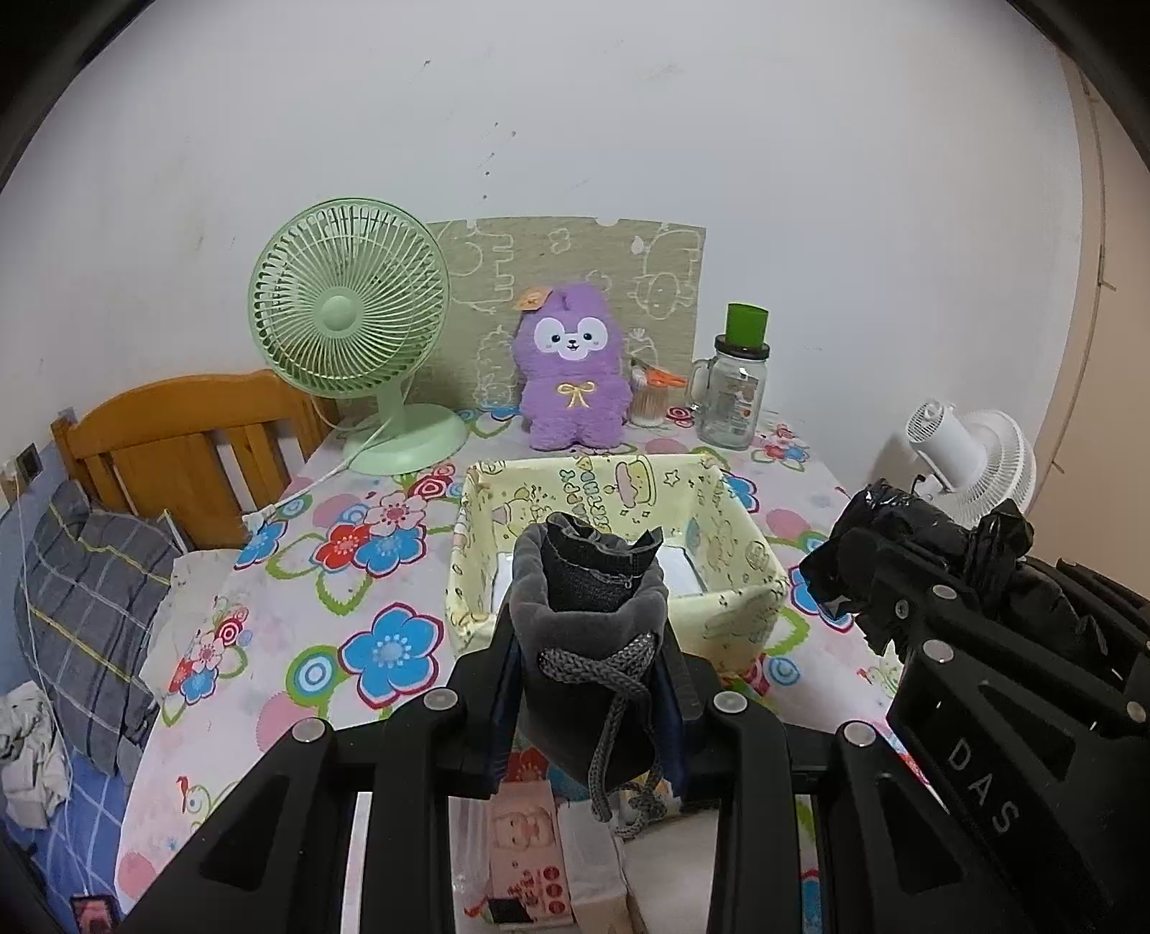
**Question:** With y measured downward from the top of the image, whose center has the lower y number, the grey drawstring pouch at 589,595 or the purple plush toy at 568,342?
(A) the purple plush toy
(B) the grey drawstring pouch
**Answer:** (A) the purple plush toy

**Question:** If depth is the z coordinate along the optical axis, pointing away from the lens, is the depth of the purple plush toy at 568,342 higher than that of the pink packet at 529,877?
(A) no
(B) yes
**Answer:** (B) yes

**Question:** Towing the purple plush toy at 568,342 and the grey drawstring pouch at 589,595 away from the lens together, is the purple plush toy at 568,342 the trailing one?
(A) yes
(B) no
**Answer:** (B) no

